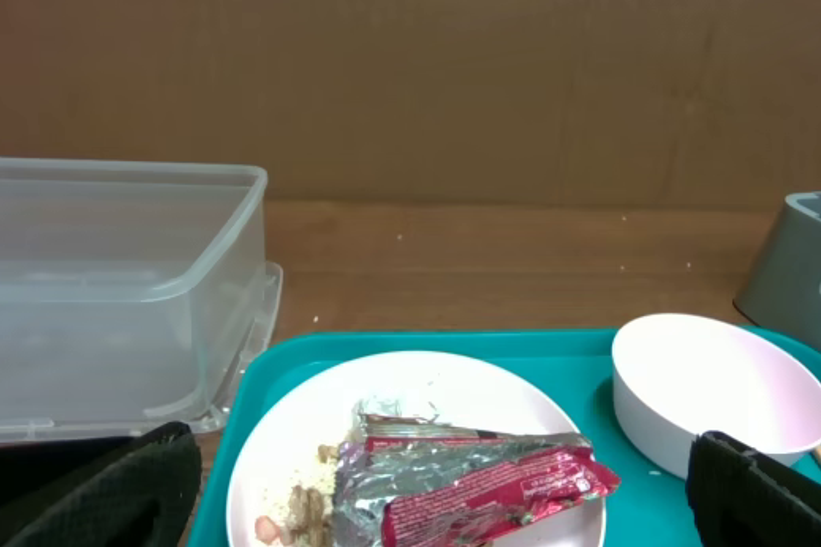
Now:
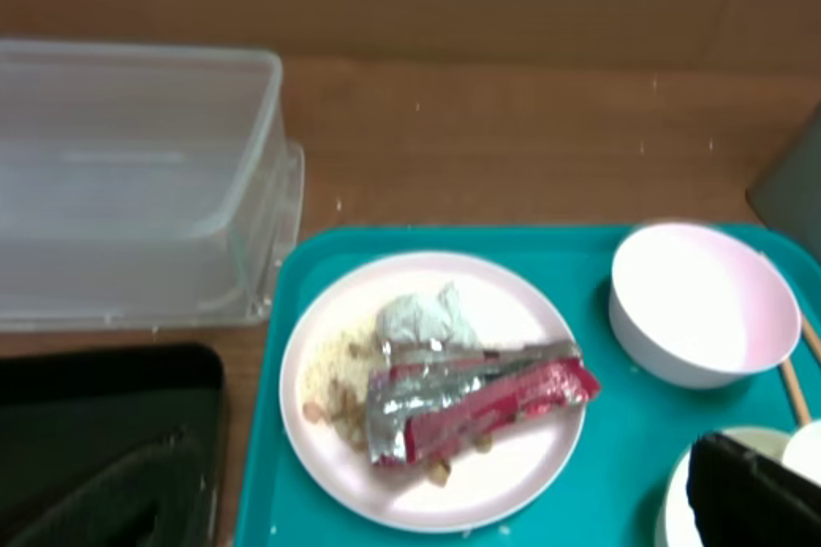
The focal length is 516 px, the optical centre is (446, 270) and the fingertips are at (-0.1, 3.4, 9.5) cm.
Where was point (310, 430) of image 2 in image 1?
out of view
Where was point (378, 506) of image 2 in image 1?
out of view
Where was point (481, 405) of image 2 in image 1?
[479, 492]
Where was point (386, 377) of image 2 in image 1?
[361, 450]
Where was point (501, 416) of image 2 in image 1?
[503, 515]
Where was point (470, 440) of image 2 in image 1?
[466, 546]
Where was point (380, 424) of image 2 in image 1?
[351, 523]
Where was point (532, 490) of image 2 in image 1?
out of view
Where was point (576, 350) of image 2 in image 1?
[585, 441]
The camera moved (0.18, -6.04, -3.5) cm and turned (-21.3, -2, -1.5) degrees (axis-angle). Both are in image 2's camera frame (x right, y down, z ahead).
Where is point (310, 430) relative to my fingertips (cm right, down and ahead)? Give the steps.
In image 1: out of view, so can't triangulate
Depth ≈ 29.9 cm
Right of the camera = (x - centre x) * depth / focal length = (310 - 446) * 29.9 / 516 = -7.9 cm
Down from the camera = (y - centre y) * depth / focal length = (430 - 270) * 29.9 / 516 = 9.3 cm
Offset = (right, down, depth) - fingertips = (-7.9, 9.3, 29.9) - (-0.1, 3.4, 9.5) = (-7.8, 5.9, 20.4) cm
Between the fingers? no
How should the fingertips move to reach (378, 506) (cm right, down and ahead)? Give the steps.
In image 1: out of view, so can't triangulate
Depth ≈ 27.3 cm
Right of the camera = (x - centre x) * depth / focal length = (378 - 446) * 27.3 / 516 = -3.6 cm
Down from the camera = (y - centre y) * depth / focal length = (506 - 270) * 27.3 / 516 = 12.5 cm
Offset = (right, down, depth) - fingertips = (-3.6, 12.5, 27.3) - (-0.1, 3.4, 9.5) = (-3.5, 9.1, 17.8) cm
Between the fingers? no
